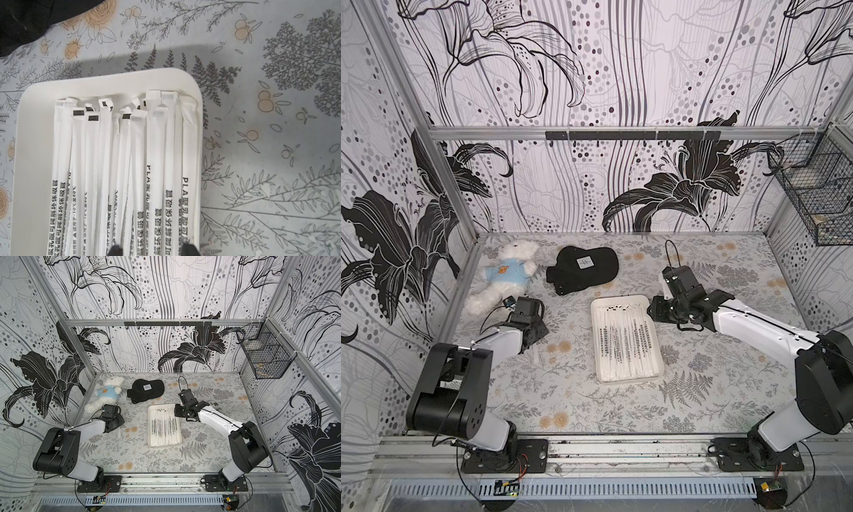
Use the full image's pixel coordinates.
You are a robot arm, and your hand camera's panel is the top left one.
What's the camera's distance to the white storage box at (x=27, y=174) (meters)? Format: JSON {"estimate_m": 0.211}
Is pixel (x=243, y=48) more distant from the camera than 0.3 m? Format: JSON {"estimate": false}
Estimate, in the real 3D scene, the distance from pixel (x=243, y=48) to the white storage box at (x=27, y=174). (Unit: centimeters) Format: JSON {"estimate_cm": 23.5}
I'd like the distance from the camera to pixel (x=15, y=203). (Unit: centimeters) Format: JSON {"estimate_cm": 20.1}
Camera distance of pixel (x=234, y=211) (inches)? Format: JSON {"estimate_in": 7.0}
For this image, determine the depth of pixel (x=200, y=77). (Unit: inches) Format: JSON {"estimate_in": 7.7}
